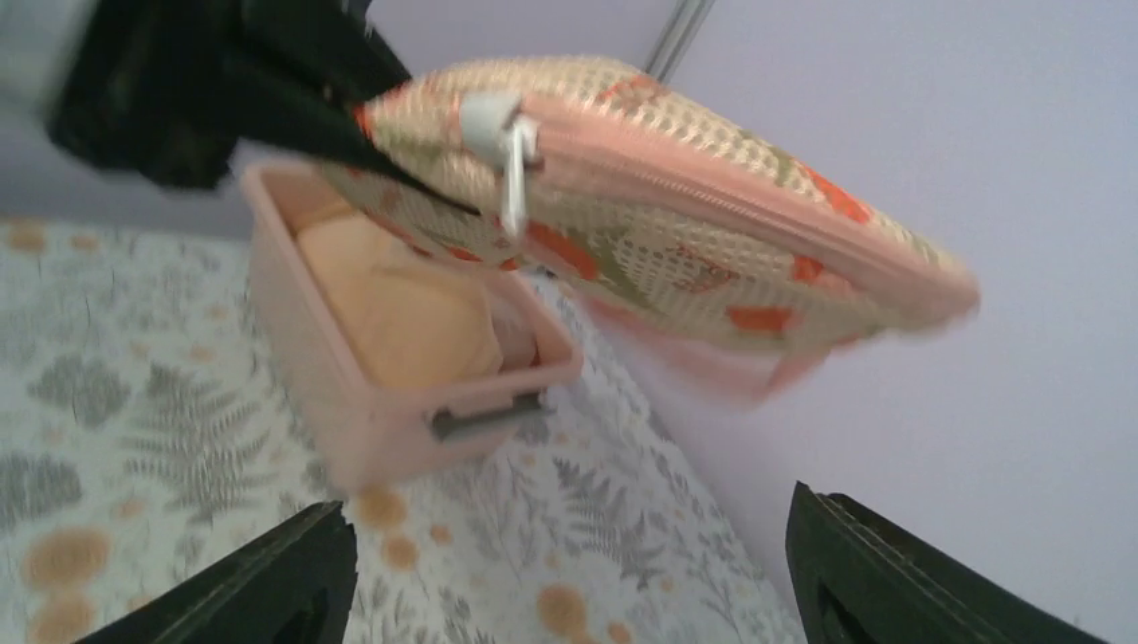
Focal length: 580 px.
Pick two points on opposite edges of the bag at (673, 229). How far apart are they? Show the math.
Real size ≈ 13.3 cm
Endpoints: (386, 94), (885, 329)
Size in the image = √((885 - 386)² + (329 - 94)²) = 552 px
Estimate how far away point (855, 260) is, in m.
0.109
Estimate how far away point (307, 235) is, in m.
0.510
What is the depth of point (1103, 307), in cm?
42.5
